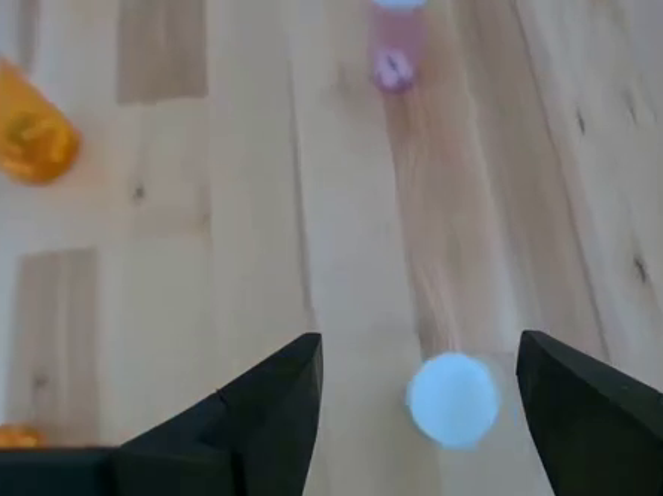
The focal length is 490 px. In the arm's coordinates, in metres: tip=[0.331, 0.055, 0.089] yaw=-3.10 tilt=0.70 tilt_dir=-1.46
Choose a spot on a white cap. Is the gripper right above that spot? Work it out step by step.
White cap: at (452, 389)
Going straight down, the gripper lands at: (420, 374)
Offset right in the picture ≈ 0.009 m
Offset up in the picture ≈ -0.004 m
Picture right, in the arm's axes = (cos(yaw), sin(yaw)) = (cos(-3.10), sin(-3.10)) = (-0.999, -0.042)
Picture up, in the arm's axes = (-sin(yaw), cos(yaw)) = (0.042, -0.999)
Move = offset right × picture right + offset up × picture up = 0.009 × (-0.999, -0.042) + (-0.004) × (0.042, -0.999) = (-0.009, 0.004) m
Goal = tip + move = (0.331, 0.055) + (-0.009, 0.004) = (0.322, 0.059) m
Distance to move = √((-0.009)² + 0.004²) = 0.010 m
Lined up (within 0.02 m)? 0.010 < 0.02, so yes
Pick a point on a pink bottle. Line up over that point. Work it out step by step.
Pink bottle: at (408, 29)
Going straight down, the gripper lands at: (420, 374)
Offset right in the picture ≈ -0.002 m
Offset up in the picture ≈ 0.146 m
Picture right, in the arm's axes = (cos(yaw), sin(yaw)) = (cos(-3.10), sin(-3.10)) = (-0.999, -0.042)
Picture up, in the arm's axes = (-sin(yaw), cos(yaw)) = (0.042, -0.999)
Move = offset right × picture right + offset up × picture up = -0.002 × (-0.999, -0.042) + 0.146 × (0.042, -0.999) = (0.008, -0.146) m
Goal = tip + move = (0.331, 0.055) + (0.008, -0.146) = (0.339, -0.091) m
Distance to move = √(0.008² + (-0.146)²) = 0.146 m
Lined up already (within 0.02 m)? 0.146 ≥ 0.02, so no
